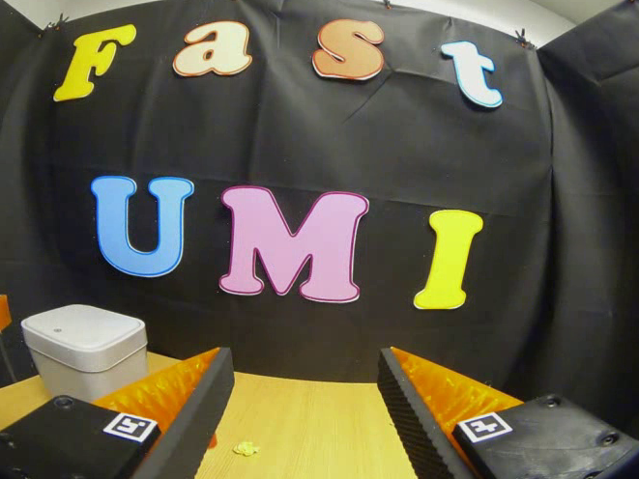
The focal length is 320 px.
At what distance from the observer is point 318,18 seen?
0.686m

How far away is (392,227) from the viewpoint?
0.750 m

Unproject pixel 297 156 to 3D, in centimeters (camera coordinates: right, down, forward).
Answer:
(-5.2, -22.5, 71.5)

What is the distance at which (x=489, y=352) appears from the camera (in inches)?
32.38

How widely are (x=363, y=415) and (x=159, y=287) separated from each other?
67.8 cm

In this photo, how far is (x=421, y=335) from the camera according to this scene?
806 millimetres

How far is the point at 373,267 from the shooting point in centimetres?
76.5

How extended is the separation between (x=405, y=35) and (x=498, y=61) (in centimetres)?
33.3

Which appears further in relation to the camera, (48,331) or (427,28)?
(427,28)

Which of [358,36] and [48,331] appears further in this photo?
[358,36]

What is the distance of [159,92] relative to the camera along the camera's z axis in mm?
669

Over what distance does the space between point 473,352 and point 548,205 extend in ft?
1.867

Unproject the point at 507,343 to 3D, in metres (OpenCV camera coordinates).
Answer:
(0.619, 0.395, 0.821)

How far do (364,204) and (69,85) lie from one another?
995 mm

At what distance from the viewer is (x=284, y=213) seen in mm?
732

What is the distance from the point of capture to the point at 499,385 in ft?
2.780

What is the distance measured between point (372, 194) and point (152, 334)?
30.75 inches

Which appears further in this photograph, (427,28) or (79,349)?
(427,28)

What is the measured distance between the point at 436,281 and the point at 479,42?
0.881 m

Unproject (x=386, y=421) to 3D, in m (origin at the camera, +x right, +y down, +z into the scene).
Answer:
(0.183, 0.542, 0.660)

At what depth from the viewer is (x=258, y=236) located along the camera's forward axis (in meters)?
0.735
